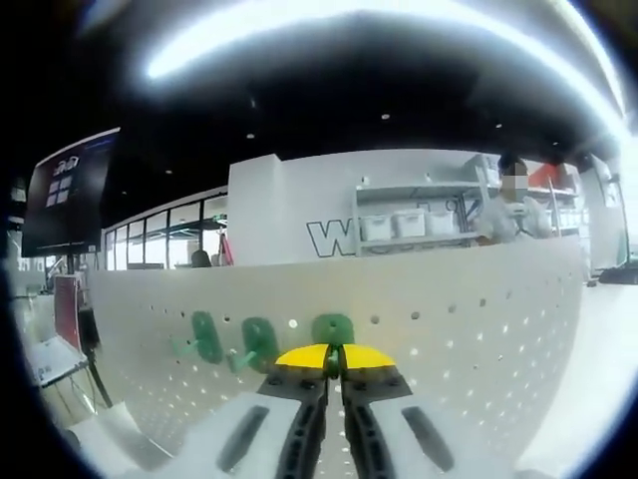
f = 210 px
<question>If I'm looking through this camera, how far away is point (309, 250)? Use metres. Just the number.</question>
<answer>2.698</answer>
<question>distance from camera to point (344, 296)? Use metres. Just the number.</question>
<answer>0.125</answer>
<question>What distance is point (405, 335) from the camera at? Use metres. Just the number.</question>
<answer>0.119</answer>
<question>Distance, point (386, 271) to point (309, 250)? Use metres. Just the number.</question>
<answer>2.595</answer>
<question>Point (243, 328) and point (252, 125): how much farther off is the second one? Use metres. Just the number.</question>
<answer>1.937</answer>
